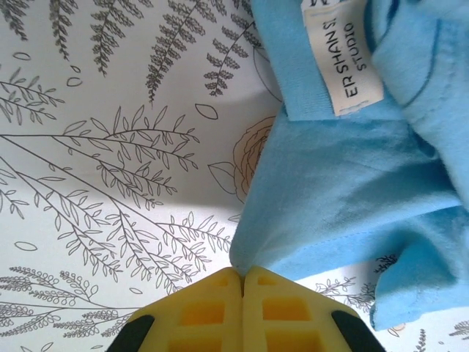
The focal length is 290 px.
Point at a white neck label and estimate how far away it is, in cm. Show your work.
Location: (341, 59)
Endpoints: (316, 59), (367, 49)
Size in the image = sqrt((367 - 316)**2 + (59 - 49)**2) = 52 px
Real size ~ 1.6 cm
Depth = focal length * real size / size in the image = 290 * 1.6 / 52 = 8.9 cm
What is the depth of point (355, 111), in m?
0.10
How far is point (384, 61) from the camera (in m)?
0.07
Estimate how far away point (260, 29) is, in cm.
8.8
